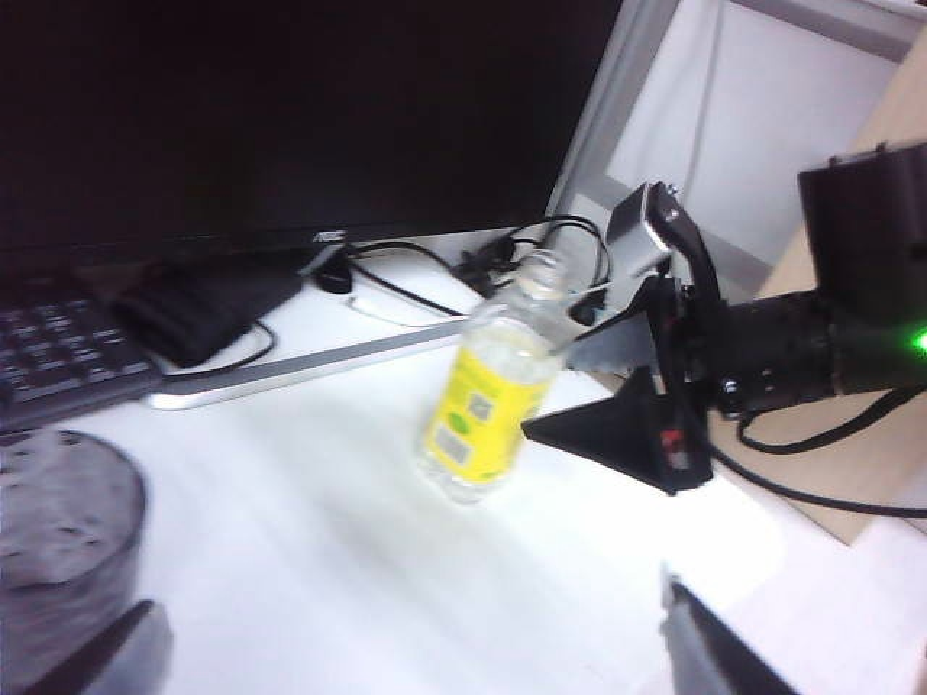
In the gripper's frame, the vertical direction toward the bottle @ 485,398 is down.
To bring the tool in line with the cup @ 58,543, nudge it left.
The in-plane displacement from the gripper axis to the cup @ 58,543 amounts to 17.6 cm left and 13.7 cm down.
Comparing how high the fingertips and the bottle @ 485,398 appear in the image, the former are lower.
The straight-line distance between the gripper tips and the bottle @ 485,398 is 27.1 cm.
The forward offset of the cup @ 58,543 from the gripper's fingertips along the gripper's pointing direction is 14.7 cm.
